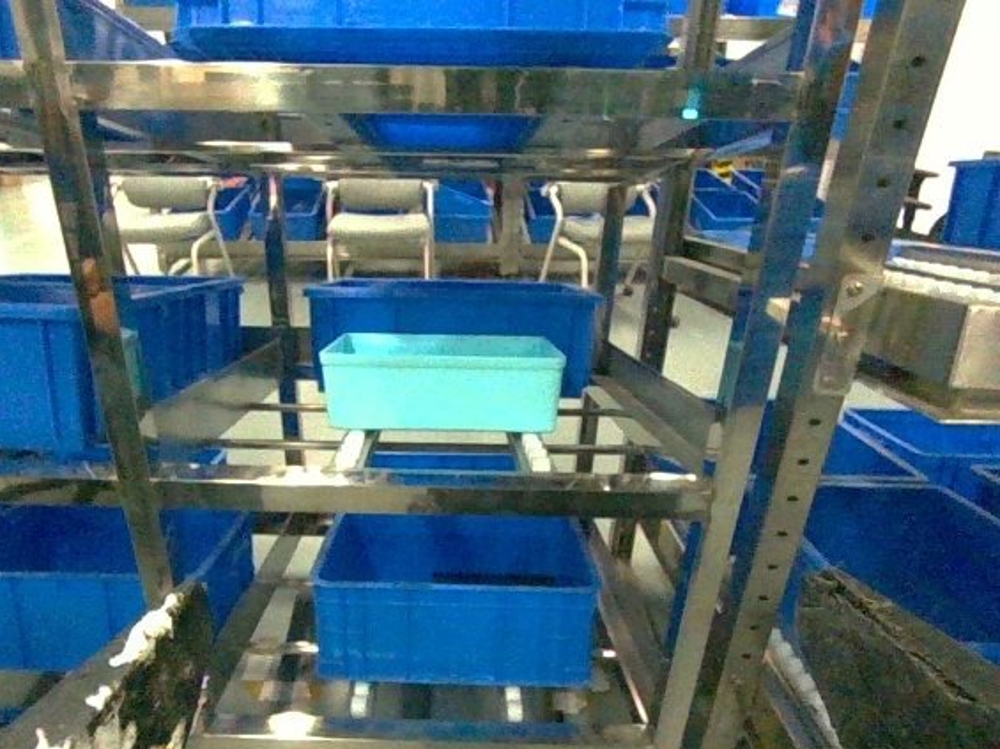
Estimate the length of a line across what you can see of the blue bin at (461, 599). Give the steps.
Actual size ~ 41.1 cm
Edge pixels: (315, 597), (595, 602)
Apparent size = sqrt((595 - 315)**2 + (602 - 597)**2) = 280 px
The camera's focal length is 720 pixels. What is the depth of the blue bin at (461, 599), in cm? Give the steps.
Distance = focal length * actual size / apparent size = 720 * 41.1 / 280 = 105.7 cm
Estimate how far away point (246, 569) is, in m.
1.317
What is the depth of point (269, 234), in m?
1.412
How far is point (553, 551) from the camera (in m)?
1.376
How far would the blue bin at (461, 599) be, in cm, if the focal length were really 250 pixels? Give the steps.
Distance = focal length * actual size / apparent size = 250 * 41.1 / 280 = 36.7 cm
